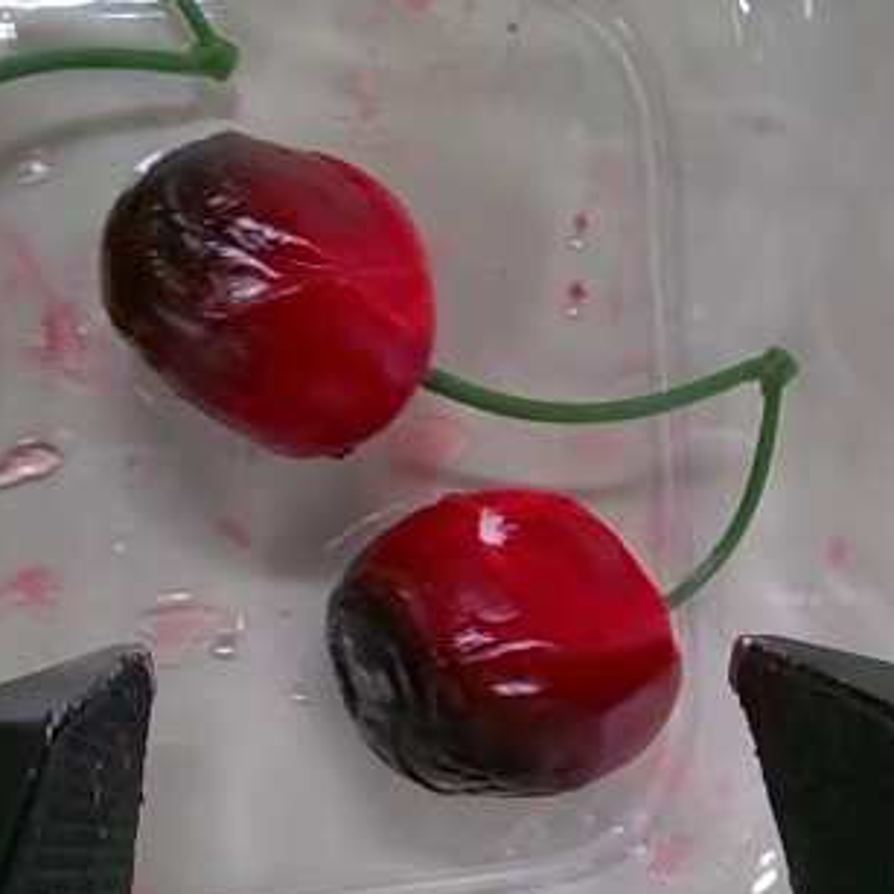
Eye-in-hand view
Operator: The red cherry at <269, 283> less wide than 6.8 centimetres?
[A] No
[B] Yes
Robot: [B]
